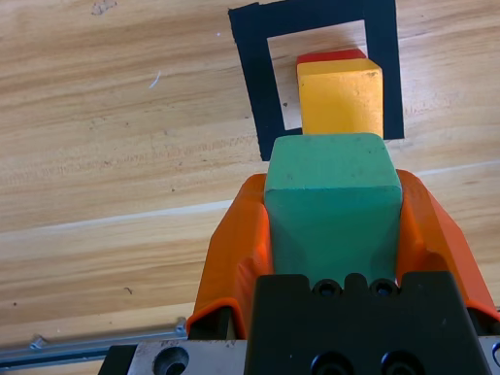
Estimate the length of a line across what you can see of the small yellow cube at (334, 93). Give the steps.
Real size ≈ 3.8 cm
Endpoints: (299, 93), (383, 93)
Apparent size = 383 − 299 = 84 px
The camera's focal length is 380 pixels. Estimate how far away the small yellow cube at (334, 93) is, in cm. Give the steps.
Depth = focal length × real size / apparent size = 380 × 3.8 / 84 = 17.2 cm
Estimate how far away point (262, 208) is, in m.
0.12
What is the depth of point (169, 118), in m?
0.26
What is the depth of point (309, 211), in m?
0.12
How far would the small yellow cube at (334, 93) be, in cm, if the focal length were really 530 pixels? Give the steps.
Depth = focal length × real size / apparent size = 530 × 3.8 / 84 = 24.0 cm
